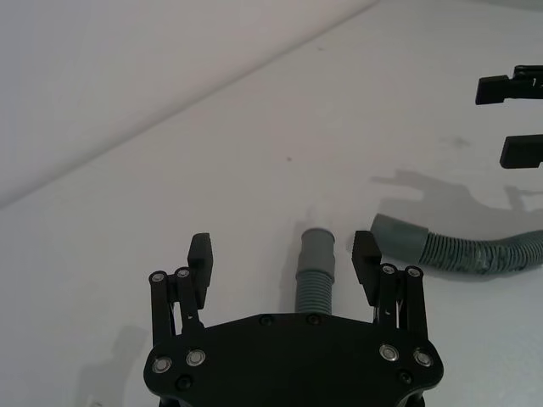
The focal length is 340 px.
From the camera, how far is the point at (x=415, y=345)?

10.0 cm or so.

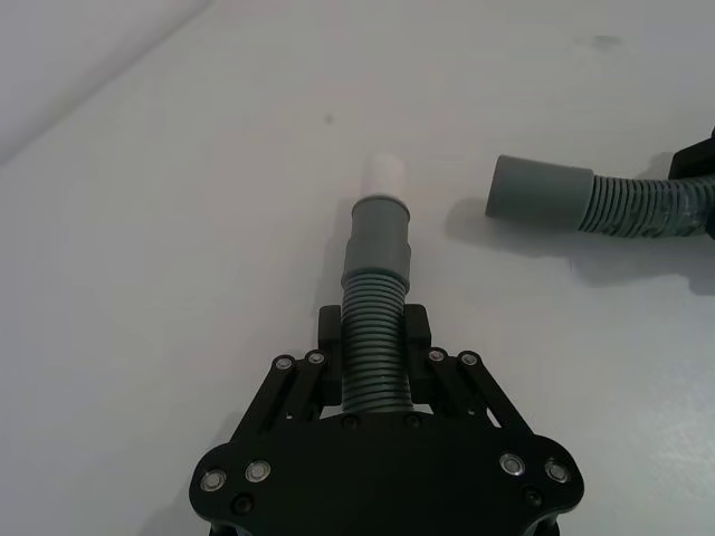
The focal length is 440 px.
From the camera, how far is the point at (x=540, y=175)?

17.6 cm or so.

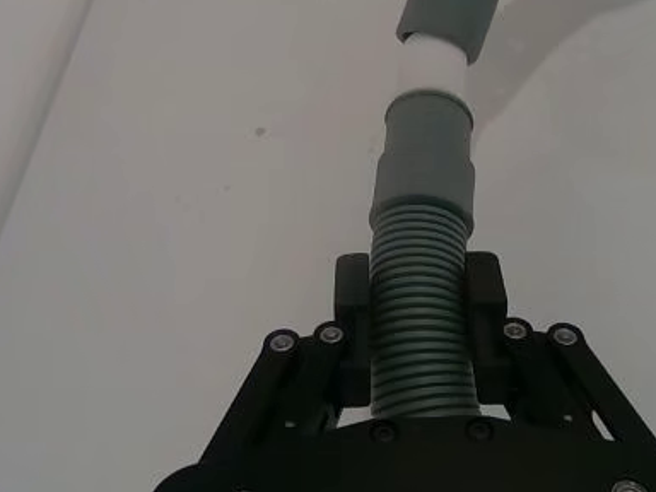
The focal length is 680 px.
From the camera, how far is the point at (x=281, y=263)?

28.3 cm or so.

